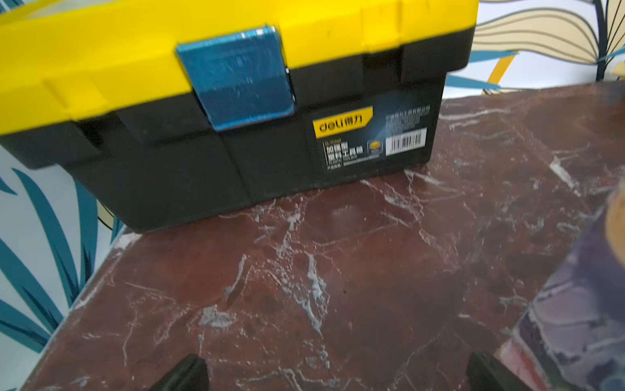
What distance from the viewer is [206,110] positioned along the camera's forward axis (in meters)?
0.211

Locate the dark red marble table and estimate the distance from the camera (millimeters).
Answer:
[326,283], 226 millimeters

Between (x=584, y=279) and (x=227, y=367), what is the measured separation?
211mm

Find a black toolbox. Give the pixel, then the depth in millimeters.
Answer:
(183, 164), 247 millimeters

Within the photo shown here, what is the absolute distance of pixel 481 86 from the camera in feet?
1.299

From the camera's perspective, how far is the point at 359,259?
235 mm

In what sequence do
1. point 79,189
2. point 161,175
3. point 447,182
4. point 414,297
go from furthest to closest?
point 79,189 > point 447,182 > point 161,175 > point 414,297

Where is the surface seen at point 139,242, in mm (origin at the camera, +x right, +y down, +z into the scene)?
(-180, 48, 304)

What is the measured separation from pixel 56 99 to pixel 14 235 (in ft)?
0.577

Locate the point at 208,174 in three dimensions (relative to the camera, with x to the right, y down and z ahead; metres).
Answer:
(-0.093, -0.017, 0.260)

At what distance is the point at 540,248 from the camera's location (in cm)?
20.7

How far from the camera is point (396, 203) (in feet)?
0.883

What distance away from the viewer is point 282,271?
243 mm

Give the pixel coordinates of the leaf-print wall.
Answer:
[9, 228]

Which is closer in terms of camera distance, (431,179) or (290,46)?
(290,46)

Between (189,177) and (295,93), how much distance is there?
0.122 meters

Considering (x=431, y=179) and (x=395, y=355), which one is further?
(x=431, y=179)

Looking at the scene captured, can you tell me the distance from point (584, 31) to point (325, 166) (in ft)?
1.297

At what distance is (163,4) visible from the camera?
182 mm

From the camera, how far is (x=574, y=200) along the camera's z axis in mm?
230
